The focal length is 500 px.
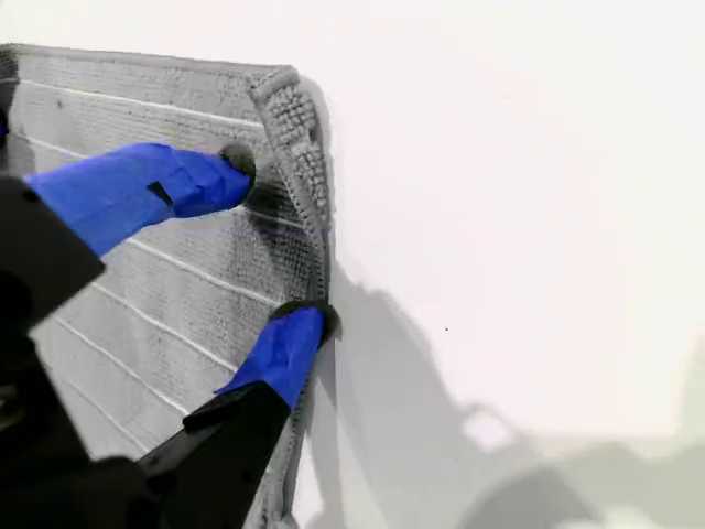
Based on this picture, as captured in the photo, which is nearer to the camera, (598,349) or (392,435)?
(598,349)

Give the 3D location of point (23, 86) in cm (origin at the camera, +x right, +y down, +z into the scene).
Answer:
(-15.1, -8.1, 22.6)

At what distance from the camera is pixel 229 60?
0.474 ft

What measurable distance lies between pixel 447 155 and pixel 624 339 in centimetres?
5.2

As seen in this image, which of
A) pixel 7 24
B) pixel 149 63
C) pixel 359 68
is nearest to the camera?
pixel 359 68

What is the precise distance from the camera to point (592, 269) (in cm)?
10.0

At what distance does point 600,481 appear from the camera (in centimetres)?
10.6

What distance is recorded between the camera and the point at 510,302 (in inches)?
4.34

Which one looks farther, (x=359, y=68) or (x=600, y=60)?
(x=359, y=68)

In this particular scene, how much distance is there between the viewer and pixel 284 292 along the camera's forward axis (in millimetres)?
152

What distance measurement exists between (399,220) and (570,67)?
1.89 inches

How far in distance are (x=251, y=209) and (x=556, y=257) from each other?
0.297ft

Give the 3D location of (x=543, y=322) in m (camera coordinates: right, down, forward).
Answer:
(0.040, 0.012, 0.107)

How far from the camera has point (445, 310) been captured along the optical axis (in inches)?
4.73

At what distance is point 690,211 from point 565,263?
23 millimetres

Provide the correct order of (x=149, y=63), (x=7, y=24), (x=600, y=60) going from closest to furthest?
(x=600, y=60) → (x=149, y=63) → (x=7, y=24)

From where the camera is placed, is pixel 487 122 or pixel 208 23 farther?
pixel 208 23

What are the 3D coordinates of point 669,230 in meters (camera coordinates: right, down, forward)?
(0.057, -0.006, 0.091)

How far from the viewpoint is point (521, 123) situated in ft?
0.332

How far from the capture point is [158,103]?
16.9 centimetres

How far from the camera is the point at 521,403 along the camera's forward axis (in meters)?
0.113

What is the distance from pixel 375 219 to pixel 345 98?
0.101 ft
